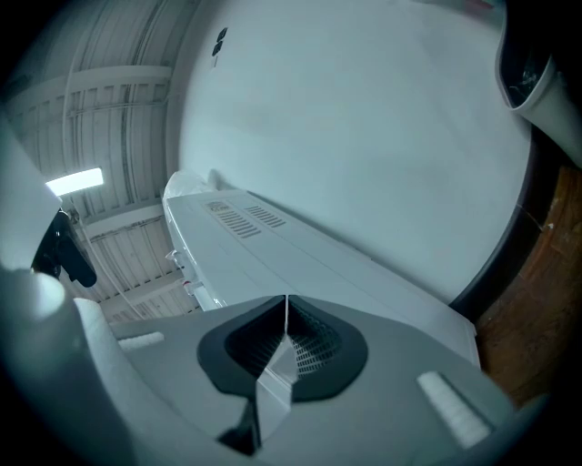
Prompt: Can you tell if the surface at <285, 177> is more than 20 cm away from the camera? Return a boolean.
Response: True

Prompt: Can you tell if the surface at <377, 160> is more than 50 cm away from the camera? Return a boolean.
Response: False

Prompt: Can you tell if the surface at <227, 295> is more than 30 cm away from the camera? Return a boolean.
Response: False

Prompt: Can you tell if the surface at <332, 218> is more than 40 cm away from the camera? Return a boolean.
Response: False

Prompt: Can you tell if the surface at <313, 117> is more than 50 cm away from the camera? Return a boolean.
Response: False

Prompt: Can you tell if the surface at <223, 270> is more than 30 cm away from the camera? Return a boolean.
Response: False

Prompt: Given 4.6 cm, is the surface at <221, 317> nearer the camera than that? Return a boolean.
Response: False

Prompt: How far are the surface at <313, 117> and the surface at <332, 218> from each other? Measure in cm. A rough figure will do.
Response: I get 24 cm.

